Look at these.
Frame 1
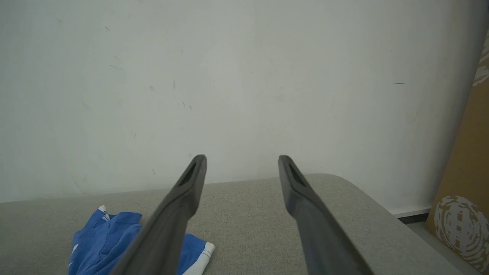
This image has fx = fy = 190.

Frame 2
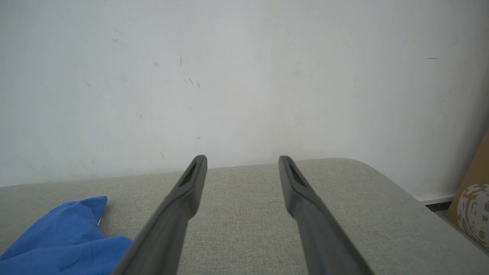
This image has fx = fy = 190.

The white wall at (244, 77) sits 48 cm from the camera.
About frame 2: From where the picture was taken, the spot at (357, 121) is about 53 cm away.
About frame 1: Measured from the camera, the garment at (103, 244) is 26 cm away.
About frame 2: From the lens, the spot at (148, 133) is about 53 cm away.
